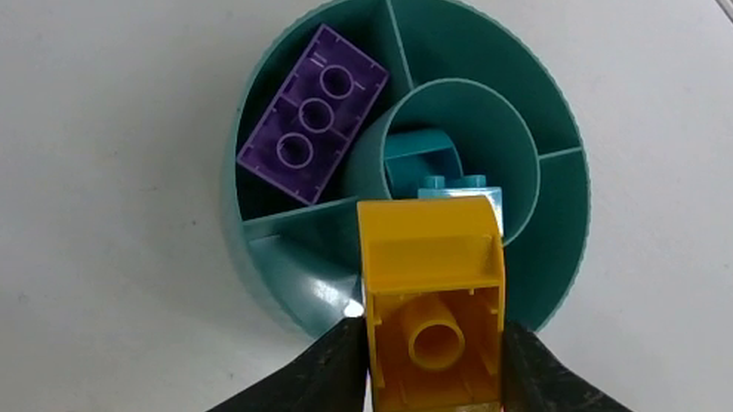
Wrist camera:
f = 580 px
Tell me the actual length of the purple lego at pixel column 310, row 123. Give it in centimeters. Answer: 6.1
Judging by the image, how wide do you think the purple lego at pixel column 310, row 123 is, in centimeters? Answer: 3.1
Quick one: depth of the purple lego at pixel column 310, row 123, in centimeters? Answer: 21.9
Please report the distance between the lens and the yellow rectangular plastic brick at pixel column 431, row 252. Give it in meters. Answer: 0.134
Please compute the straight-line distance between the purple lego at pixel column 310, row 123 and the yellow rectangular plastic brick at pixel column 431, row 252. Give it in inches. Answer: 4.4
